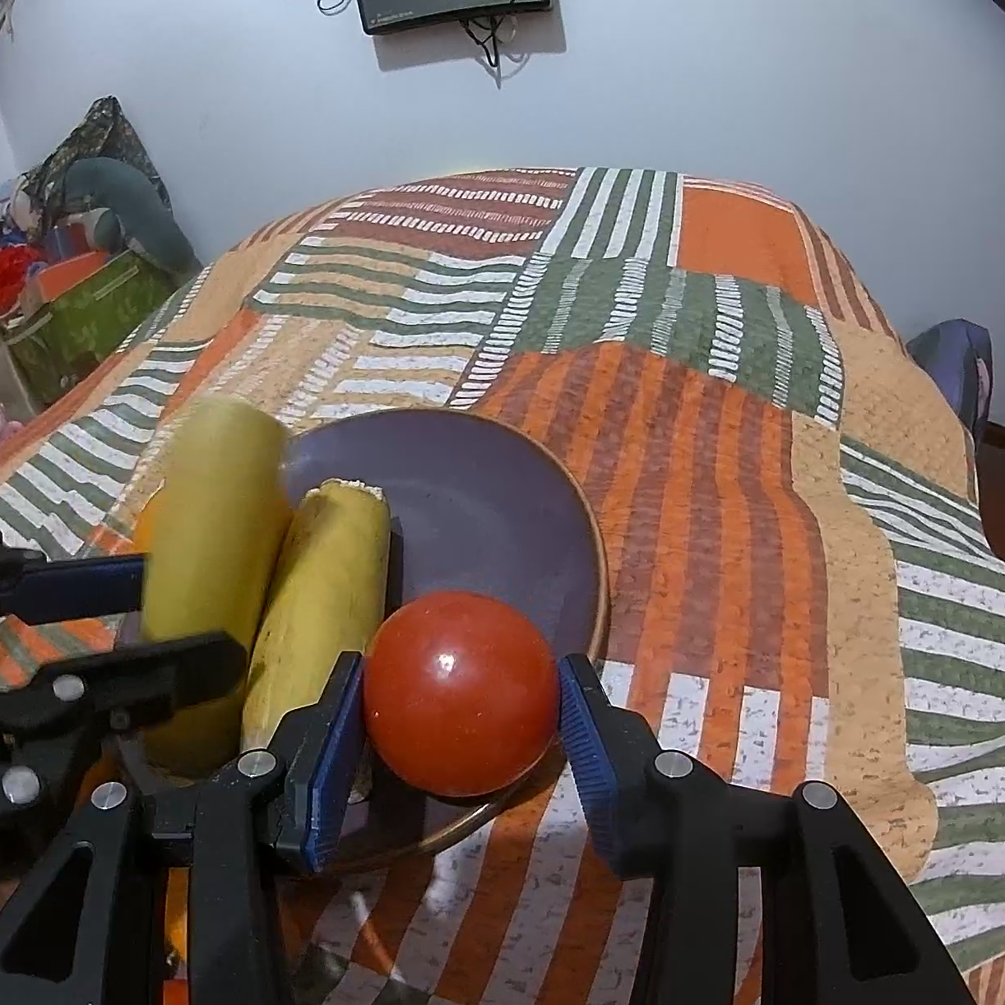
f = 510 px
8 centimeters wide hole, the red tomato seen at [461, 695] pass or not yes
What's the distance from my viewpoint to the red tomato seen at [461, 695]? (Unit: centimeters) 9.5 centimeters
